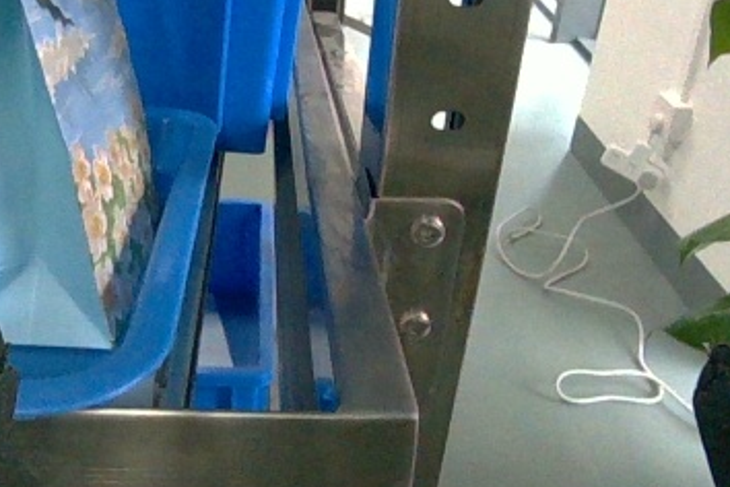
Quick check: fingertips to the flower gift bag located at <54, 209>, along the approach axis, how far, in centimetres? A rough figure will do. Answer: 15 centimetres
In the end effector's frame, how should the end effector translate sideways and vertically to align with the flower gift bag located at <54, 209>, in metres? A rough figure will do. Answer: left: 0.08 metres / down: 0.08 metres
